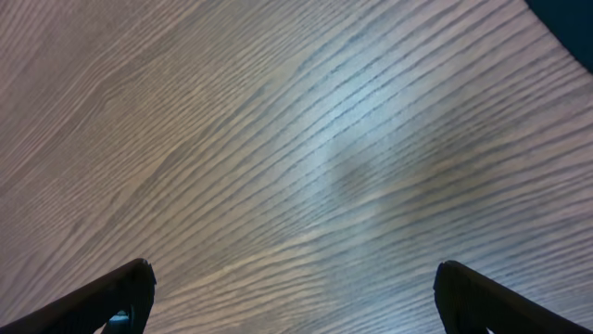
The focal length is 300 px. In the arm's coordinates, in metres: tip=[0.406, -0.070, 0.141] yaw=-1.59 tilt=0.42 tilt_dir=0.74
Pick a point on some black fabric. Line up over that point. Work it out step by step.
Black fabric: at (577, 28)
Where the gripper would land: (350, 186)
Error right in the picture ≈ 0.132 m
Error up in the picture ≈ 0.107 m
Picture right, in the arm's axes = (cos(yaw), sin(yaw)) = (cos(-1.59), sin(-1.59)) = (-0.019, -1.000)
Picture up, in the arm's axes = (-sin(yaw), cos(yaw)) = (1.000, -0.019)
Move = error right × picture right + error up × picture up = 0.132 × (-0.019, -1.000) + 0.107 × (1.000, -0.019) = (0.104, -0.134) m
Goal = tip + move = (0.406, -0.070) + (0.104, -0.134) = (0.510, -0.204) m
Length of the move = √(0.104² + (-0.134)²) = 0.170 m
Lined up before moving (within 0.02 m)? 0.170 ≥ 0.02, so no
